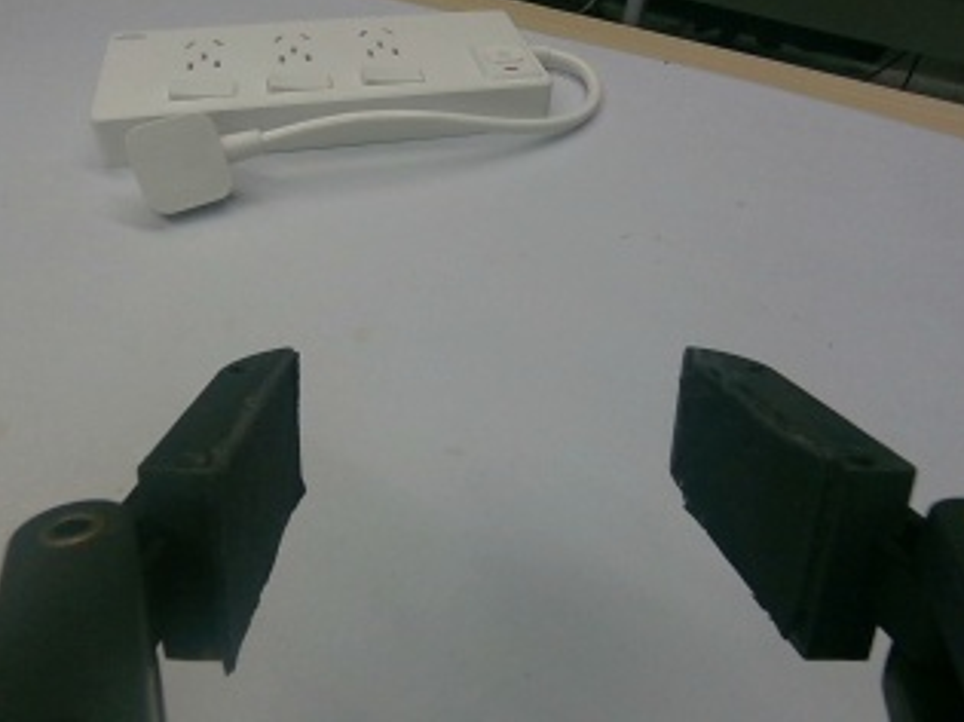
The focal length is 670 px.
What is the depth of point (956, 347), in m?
0.25
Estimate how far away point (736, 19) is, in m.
1.92
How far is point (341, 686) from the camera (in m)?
0.16
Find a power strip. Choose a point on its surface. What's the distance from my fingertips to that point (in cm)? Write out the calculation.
Where the fingertips would meet: pixel (480, 393), depth ~ 11.2 cm
Power strip: pixel (267, 74), depth ~ 31.8 cm
Ahead = object depth - fingertip depth = 31.8 - 11.2 = 20.6 cm
Right of the fingertips ~ -8.5 cm
Down from the fingertips ~ -14.0 cm
Total distance = sqrt(ahead**2 + right**2 + down**2) = sqrt(20.6**2 + (-8.5)**2 + (-14.0)**2) = 26.3 cm
